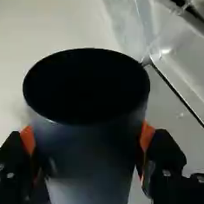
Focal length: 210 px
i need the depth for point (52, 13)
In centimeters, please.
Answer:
43.5 cm
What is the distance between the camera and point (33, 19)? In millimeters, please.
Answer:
430 mm
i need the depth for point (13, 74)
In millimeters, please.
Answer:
519 mm
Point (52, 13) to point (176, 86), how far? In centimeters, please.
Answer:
32.6 cm
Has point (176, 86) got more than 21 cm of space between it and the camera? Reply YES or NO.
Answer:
YES
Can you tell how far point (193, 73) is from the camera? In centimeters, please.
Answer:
42.8 cm
